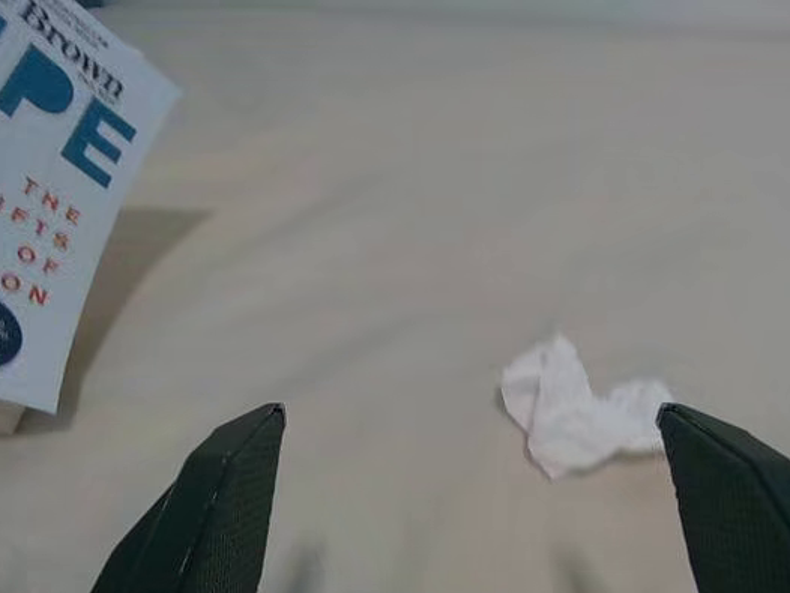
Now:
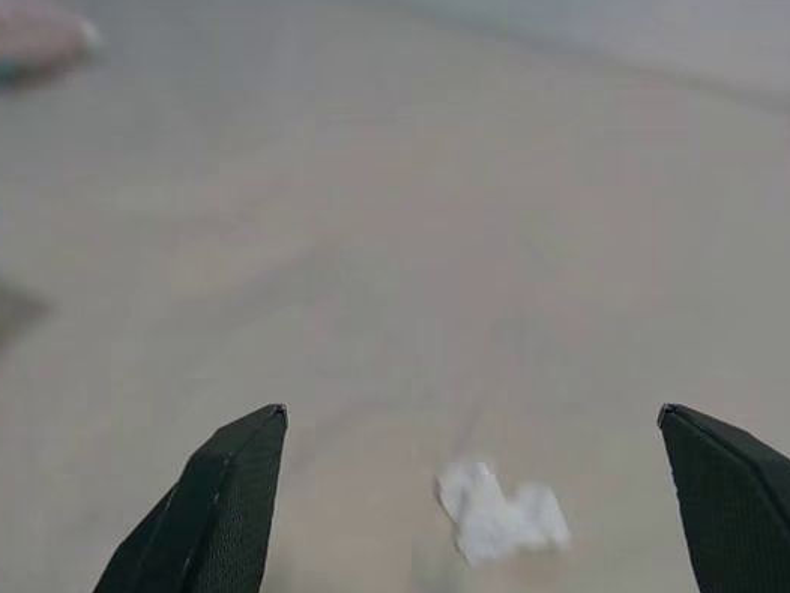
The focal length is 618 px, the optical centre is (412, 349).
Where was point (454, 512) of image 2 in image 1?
[524, 417]
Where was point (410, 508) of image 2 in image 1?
[462, 419]
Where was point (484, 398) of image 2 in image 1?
[554, 304]
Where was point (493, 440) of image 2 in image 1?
[570, 343]
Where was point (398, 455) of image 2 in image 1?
[444, 365]
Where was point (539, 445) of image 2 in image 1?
[634, 344]
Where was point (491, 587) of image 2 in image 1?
[585, 504]
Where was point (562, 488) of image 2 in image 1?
[674, 386]
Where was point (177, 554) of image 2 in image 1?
on the gripper
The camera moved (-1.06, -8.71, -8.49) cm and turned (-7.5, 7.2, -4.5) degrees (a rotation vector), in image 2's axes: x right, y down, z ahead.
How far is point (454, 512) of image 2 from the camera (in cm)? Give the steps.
Match in image 1: (524, 417)
Lens distortion: small
Without the rotation = (524, 417) rotated by (7.5, -7.2, 4.5) degrees = (442, 341)
Parallax in y = 341 - 512 = -171 px
Pixels from centre = 341 - 349 = -8 px
Depth = (focal length * move down - pixels from centre * move ahead) / parallax = (618 * (-8.71) - (-8) * (-8.49)) / (-171) = (-5382.78 - 67.92) / (-171) = -5450.7 / (-171) = 31.9 cm
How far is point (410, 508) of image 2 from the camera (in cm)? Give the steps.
Match in image 1: (462, 419)
Lens distortion: small
Without the rotation = (462, 419) rotated by (7.5, -7.2, 4.5) degrees = (382, 338)
Parallax in y = 338 - 508 = -170 px
Pixels from centre = 338 - 349 = -11 px
Depth = (focal length * move down - pixels from centre * move ahead) / parallax = (618 * (-8.71) - (-11) * (-8.49)) / (-170) = (-5382.78 - 93.39) / (-170) = -5476.17 / (-170) = 32.2 cm
